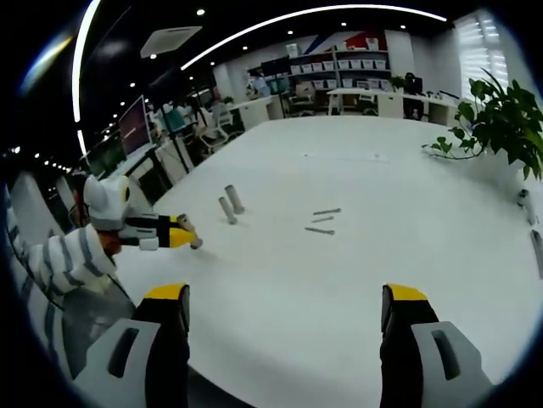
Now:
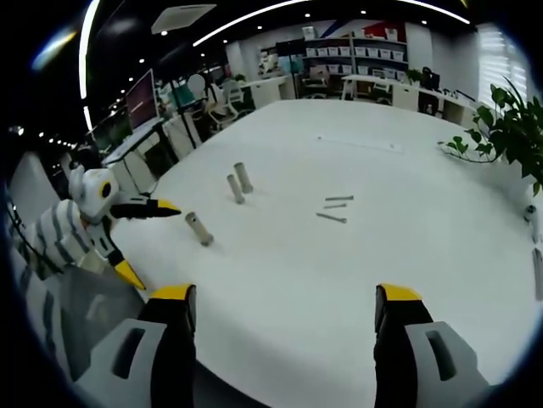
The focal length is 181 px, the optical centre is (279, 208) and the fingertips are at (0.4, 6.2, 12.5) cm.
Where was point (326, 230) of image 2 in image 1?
[316, 243]
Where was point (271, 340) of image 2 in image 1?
[266, 349]
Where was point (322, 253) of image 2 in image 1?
[313, 265]
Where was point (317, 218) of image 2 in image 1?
[306, 232]
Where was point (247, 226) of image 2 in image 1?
[240, 244]
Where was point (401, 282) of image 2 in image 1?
[404, 283]
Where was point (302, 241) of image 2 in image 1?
[293, 255]
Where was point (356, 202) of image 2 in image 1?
[344, 214]
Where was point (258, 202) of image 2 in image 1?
[249, 222]
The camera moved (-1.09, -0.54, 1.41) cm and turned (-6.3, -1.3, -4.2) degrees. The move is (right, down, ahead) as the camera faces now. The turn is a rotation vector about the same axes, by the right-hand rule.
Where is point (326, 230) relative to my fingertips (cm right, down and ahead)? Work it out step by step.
In image 1: (316, 243)
Lens distortion: small
With the camera's turn undone = (316, 243) rotated by (6.3, 1.3, 4.2) degrees = (318, 226)
Parallax in x = 318 - 326 = -8 px, too small to triangulate
Estimated depth ≈ 27.5 cm
Right of the camera ≈ 7.3 cm
Down from the camera ≈ 3.4 cm
Offset = (right, down, depth) - fingertips = (7.3, 3.4, 27.5) - (0.4, 6.2, 12.5) = (6.9, -2.8, 15.0) cm
Would closing now pinch that exact spot? no
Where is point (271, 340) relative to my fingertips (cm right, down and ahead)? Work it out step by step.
In image 1: (266, 349)
Lens distortion: too large to triangulate
Estimated depth ≈ 17.3 cm
Right of the camera ≈ -1.0 cm
Down from the camera ≈ 15.6 cm
Offset = (right, down, depth) - fingertips = (-1.0, 15.6, 17.3) - (0.4, 6.2, 12.5) = (-1.4, 9.4, 4.8) cm
Would closing now pinch that exact spot? no
